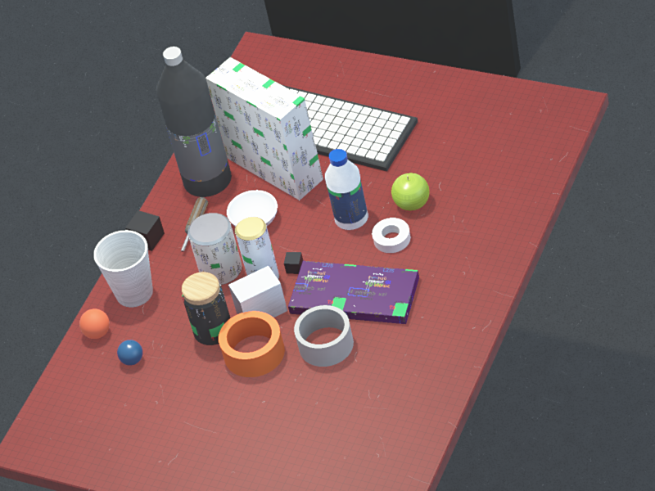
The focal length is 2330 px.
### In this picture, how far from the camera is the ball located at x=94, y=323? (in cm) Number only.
390

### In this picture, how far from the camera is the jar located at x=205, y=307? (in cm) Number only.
381

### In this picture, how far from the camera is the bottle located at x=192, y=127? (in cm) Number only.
400

